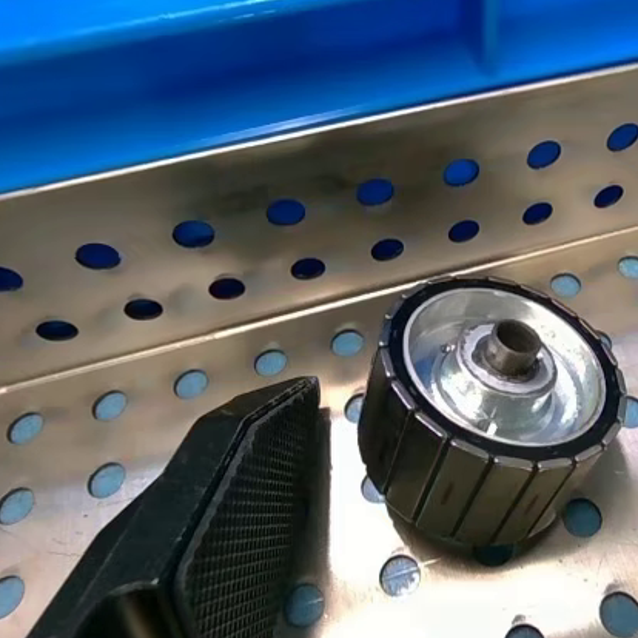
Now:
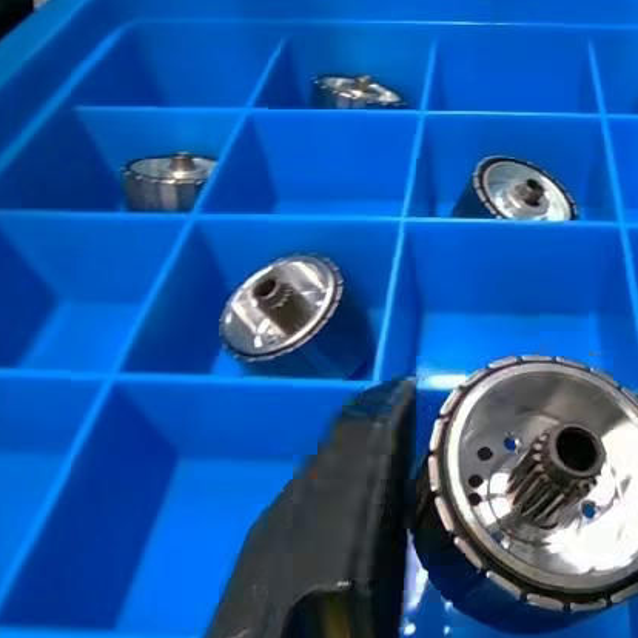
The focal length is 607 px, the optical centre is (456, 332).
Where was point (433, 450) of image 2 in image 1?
on the gripper
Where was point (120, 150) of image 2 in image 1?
out of view
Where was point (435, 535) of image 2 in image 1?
on the gripper
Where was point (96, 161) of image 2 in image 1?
out of view
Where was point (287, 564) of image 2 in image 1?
on the gripper
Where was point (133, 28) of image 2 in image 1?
out of view
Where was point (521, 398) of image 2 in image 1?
moved
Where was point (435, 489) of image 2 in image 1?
on the gripper
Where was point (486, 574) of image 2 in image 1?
on the gripper
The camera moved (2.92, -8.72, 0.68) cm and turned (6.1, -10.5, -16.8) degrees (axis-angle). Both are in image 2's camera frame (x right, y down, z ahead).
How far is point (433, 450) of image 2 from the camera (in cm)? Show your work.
In image 1: it moves with the camera, so can't triangulate
Depth ≈ 7.9 cm
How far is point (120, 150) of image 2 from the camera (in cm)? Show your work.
In image 1: out of view, so can't triangulate
Depth ≈ 19.0 cm
